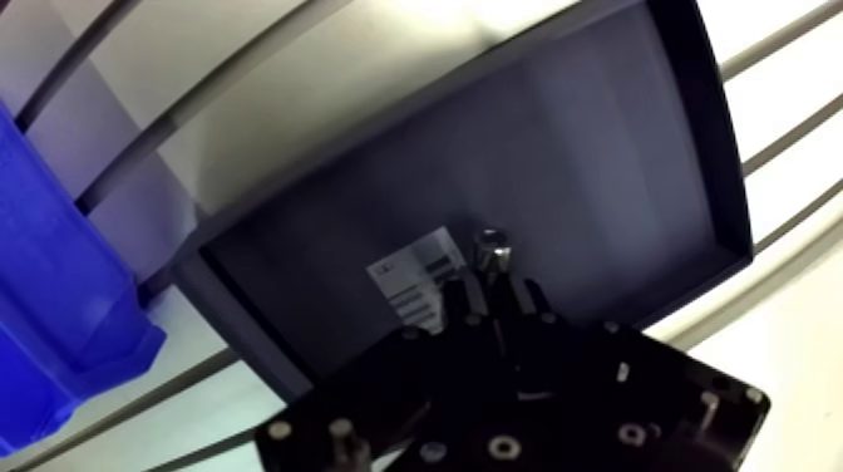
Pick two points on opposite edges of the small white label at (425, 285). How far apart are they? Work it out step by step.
Real size ≈ 3.5 cm
Edges: (392, 305), (464, 262)
Size in the image = √((464 - 392)² + (305 - 262)²) = 84 px
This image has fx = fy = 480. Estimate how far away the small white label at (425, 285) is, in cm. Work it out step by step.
Depth = focal length × real size / size in the image = 480 × 3.5 / 84 = 20.0 cm
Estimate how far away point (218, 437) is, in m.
0.247
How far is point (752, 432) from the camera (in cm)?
8.9
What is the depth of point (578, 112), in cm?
16.6
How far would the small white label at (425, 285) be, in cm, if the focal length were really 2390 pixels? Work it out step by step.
Depth = focal length × real size / size in the image = 2390 × 3.5 / 84 = 99.6 cm
